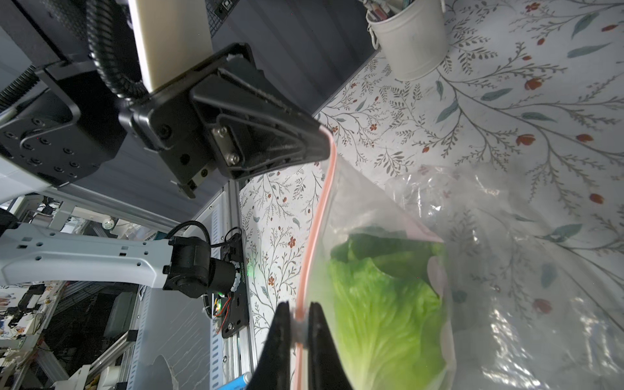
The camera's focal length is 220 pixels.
From where this photo was taken, how far away is the white bucket located at (x=409, y=37), in mm?
=> 314mm
between pixel (x=241, y=236) and pixel (x=253, y=137) which is further from camera
=> Pixel (x=241, y=236)
Work out how far pixel (x=481, y=364) is from the camera's viewpoint. Use mm.
=> 204mm
